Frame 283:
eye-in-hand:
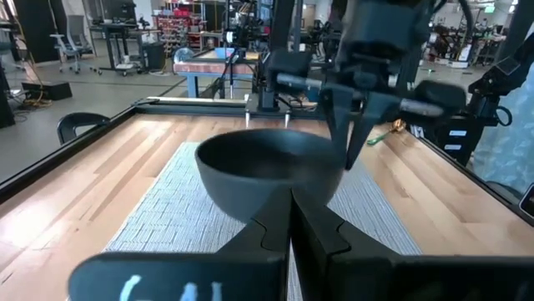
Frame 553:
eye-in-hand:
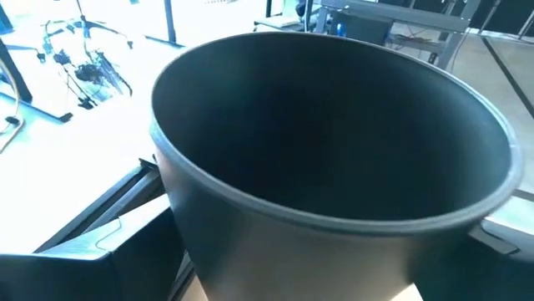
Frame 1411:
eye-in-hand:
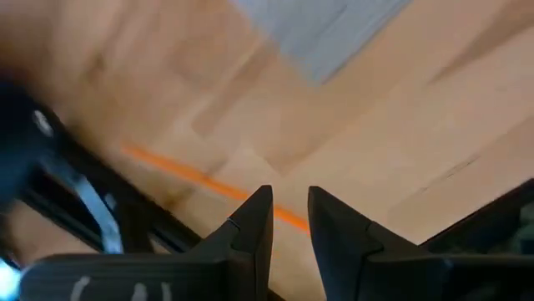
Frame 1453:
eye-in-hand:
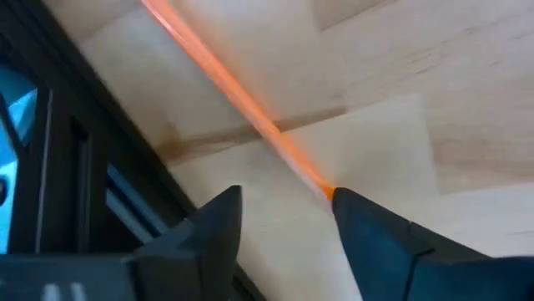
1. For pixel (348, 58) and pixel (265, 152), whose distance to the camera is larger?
Pixel (265, 152)
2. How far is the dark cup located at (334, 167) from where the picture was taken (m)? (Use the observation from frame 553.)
About 0.125 metres
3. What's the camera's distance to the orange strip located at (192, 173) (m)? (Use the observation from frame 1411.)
About 0.242 metres
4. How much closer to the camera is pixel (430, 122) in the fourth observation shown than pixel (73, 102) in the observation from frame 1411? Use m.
0.130 metres
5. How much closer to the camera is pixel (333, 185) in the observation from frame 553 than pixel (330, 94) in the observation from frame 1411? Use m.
0.075 metres
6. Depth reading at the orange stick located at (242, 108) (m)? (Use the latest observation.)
About 0.106 metres
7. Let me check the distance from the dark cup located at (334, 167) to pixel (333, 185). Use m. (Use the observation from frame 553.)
About 0.009 metres
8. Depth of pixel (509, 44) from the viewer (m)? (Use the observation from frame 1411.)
About 0.178 metres
